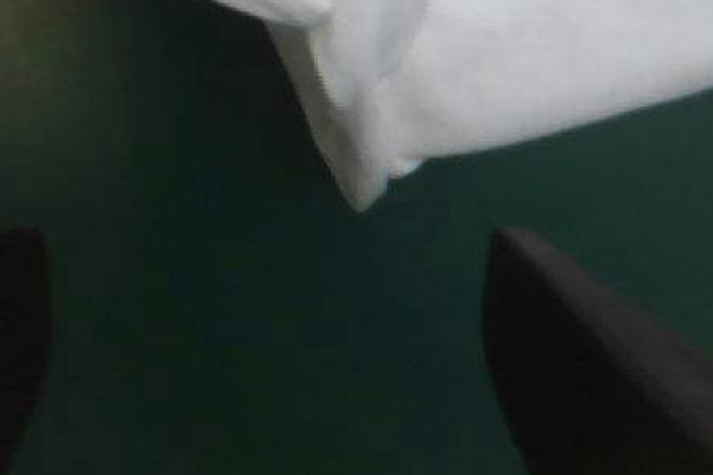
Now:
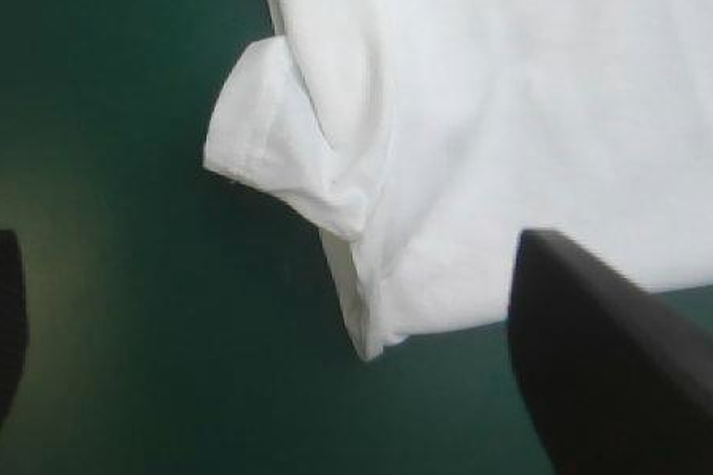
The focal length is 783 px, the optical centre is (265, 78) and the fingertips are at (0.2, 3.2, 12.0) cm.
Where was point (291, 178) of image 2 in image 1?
out of view
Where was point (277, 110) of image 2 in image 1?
out of view
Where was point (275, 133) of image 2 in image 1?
out of view
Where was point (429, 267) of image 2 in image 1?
[468, 40]
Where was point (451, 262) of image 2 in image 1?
[509, 26]
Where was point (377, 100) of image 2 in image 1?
out of view
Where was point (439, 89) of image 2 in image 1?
out of view
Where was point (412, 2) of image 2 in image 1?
out of view
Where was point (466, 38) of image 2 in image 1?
out of view
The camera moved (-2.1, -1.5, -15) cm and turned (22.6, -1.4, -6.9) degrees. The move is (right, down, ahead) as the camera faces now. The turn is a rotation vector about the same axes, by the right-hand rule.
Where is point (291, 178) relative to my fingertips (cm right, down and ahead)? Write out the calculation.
Same point in image 1: out of view, so can't triangulate
Depth ≈ 25.9 cm
Right of the camera = (x - centre x) * depth / focal length = (291 - 265) * 25.9 / 783 = 0.9 cm
Down from the camera = (y - centre y) * depth / focal length = (178 - 78) * 25.9 / 783 = 3.3 cm
From the fingertips = (right, down, depth) - fingertips = (0.9, 3.3, 25.9) - (0.2, 3.2, 12.0) = (0.7, 0.1, 13.9) cm
Between the fingers? no
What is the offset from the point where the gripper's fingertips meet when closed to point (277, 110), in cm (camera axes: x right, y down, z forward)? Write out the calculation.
Same point in image 1: out of view, so can't triangulate
Depth ≈ 26.8 cm
Right of the camera = (x - centre x) * depth / focal length = (277 - 265) * 26.8 / 783 = 0.4 cm
Down from the camera = (y - centre y) * depth / focal length = (110 - 78) * 26.8 / 783 = 1.1 cm
From the fingertips = (right, down, depth) - fingertips = (0.4, 1.1, 26.8) - (0.2, 3.2, 12.0) = (0.2, -2.1, 14.8) cm
Between the fingers? no
